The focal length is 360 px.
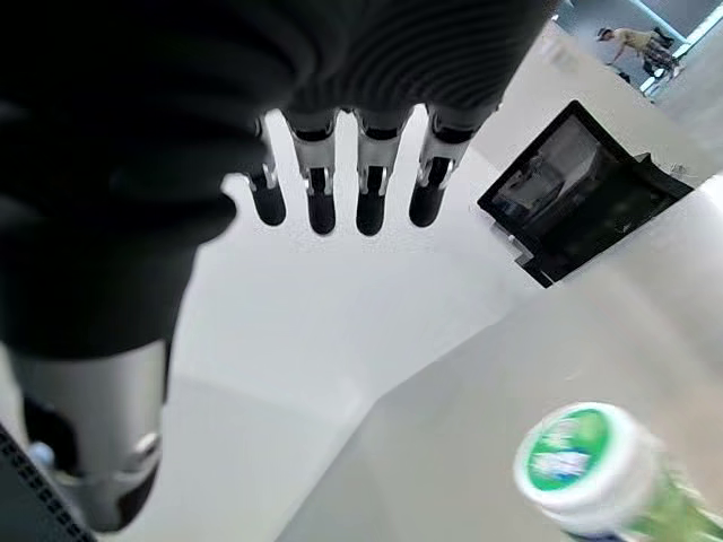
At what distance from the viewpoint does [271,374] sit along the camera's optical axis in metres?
0.605

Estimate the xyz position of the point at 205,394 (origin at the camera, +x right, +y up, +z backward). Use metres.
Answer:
(-0.215, -0.165, -0.553)

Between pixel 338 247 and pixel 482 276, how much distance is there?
409 mm

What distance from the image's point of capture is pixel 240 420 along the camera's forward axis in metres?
0.564

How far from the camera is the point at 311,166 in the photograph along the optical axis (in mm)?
160

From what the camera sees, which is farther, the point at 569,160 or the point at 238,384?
the point at 569,160

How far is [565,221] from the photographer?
1093 millimetres

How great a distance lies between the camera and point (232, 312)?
23.94 inches

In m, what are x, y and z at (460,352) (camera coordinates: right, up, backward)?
(0.207, -0.116, -0.638)

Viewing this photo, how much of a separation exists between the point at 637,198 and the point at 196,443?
1284 mm

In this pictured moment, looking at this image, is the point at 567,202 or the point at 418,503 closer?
the point at 418,503

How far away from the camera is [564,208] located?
1097mm

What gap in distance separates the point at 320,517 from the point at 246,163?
573mm

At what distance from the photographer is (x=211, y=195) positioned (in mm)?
56

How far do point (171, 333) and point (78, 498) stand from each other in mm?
38

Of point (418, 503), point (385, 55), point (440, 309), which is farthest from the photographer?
point (440, 309)

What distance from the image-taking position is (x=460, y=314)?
824mm

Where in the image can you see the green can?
(590, 471)
